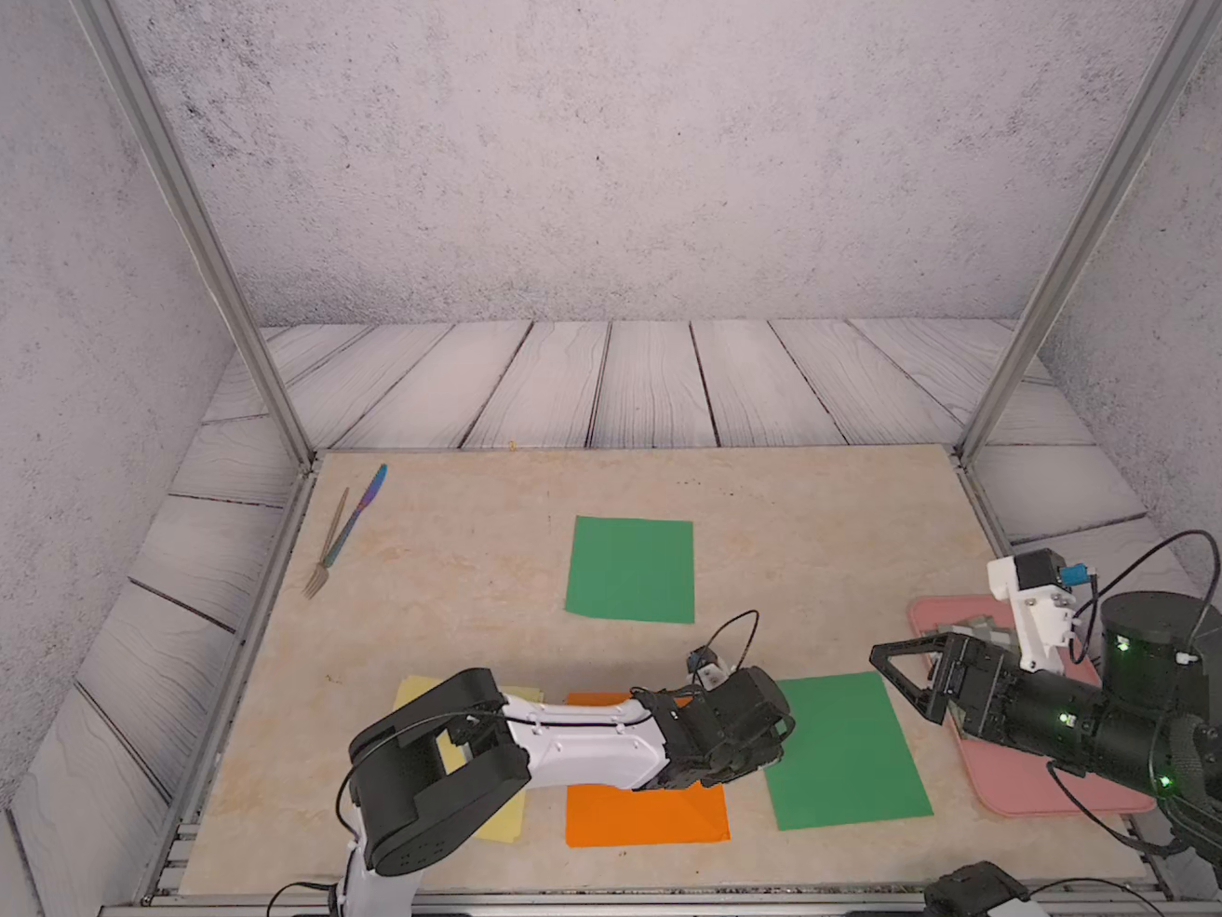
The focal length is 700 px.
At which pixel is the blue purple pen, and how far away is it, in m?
(378, 478), 1.210 m
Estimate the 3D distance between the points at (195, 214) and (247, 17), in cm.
25.4
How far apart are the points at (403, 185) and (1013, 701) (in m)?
0.892
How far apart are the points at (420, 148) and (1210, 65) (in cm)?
90.9
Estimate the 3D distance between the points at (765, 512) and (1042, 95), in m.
0.646
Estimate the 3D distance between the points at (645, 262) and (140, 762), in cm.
91.2
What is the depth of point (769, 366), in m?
1.147
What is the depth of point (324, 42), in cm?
80.1
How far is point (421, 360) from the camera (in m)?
1.135
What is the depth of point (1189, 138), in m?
0.803
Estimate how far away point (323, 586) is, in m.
1.058
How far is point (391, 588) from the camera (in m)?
1.053
